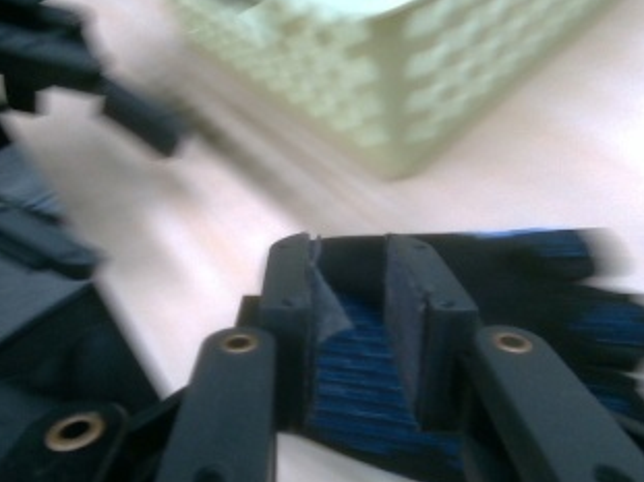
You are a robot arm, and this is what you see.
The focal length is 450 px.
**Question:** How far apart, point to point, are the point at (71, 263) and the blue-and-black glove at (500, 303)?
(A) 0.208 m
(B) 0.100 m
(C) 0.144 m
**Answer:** (C) 0.144 m

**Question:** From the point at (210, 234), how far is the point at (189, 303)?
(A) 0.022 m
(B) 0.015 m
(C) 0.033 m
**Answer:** (C) 0.033 m

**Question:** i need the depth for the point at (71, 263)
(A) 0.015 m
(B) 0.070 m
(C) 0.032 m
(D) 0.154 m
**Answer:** (D) 0.154 m

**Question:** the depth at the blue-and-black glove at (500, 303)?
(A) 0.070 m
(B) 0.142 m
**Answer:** (B) 0.142 m

